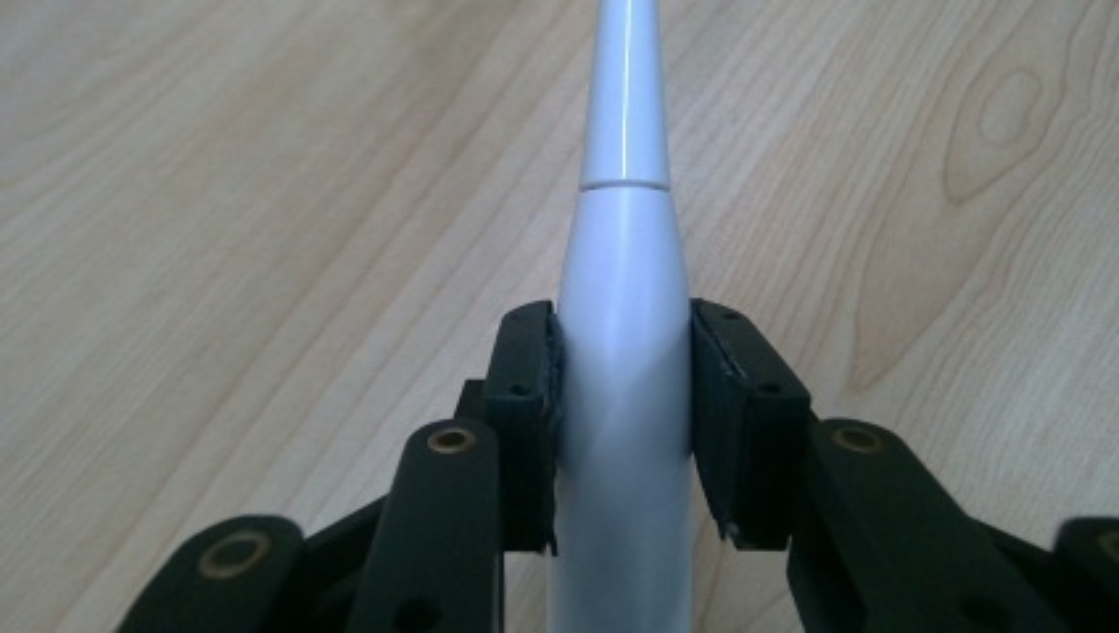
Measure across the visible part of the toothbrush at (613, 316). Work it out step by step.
Physical size ≈ 2.0 cm
Opposite edges: (560, 316), (687, 316)
Size in pixels = 687 - 560 = 127 px
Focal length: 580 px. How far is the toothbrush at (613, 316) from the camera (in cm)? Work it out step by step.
Distance from the camera = focal length · physical size / size in pixels = 580 · 2.0 / 127 = 9.1 cm
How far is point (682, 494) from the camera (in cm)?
9.1
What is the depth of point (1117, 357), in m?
0.136
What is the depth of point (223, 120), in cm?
16.8
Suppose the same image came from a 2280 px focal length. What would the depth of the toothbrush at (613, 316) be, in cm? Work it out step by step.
Distance from the camera = focal length · physical size / size in pixels = 2280 · 2.0 / 127 = 35.9 cm
